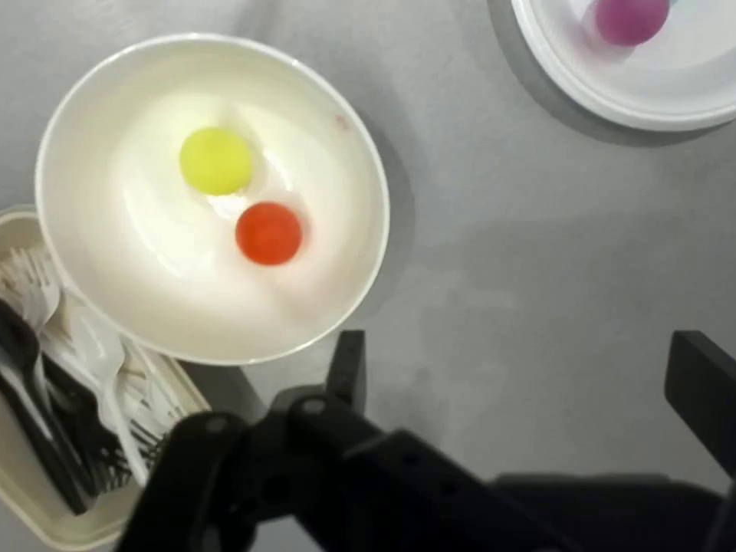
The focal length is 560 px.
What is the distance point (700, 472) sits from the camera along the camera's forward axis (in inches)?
18.18

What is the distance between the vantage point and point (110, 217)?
1.103 ft

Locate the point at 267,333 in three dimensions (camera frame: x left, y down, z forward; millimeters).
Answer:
(62, 36, 352)

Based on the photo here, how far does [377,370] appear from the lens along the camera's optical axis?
0.416 metres

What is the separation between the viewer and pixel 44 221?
29.8 centimetres

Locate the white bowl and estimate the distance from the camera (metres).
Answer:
[103, 307], 0.322 metres

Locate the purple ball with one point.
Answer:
(632, 18)

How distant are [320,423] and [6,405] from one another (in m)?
0.363

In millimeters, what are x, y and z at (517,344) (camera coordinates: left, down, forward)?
(-111, 51, 412)

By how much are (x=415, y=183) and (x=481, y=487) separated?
297 mm

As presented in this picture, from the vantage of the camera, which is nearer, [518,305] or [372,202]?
[372,202]

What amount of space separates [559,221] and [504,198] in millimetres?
43

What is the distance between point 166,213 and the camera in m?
0.353

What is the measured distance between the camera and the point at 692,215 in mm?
381

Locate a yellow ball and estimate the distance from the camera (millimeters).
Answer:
(217,160), 330 millimeters

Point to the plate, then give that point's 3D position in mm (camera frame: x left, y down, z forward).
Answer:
[647, 119], at (-171, -96, 334)

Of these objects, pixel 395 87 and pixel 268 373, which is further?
pixel 268 373

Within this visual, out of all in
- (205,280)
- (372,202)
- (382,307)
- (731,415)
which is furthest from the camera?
(382,307)

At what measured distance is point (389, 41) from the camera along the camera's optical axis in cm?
33.7

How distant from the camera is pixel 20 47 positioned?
33.4 cm

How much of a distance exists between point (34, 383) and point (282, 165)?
217 millimetres

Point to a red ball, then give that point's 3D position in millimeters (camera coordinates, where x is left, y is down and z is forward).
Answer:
(268, 234), at (60, -25, 346)
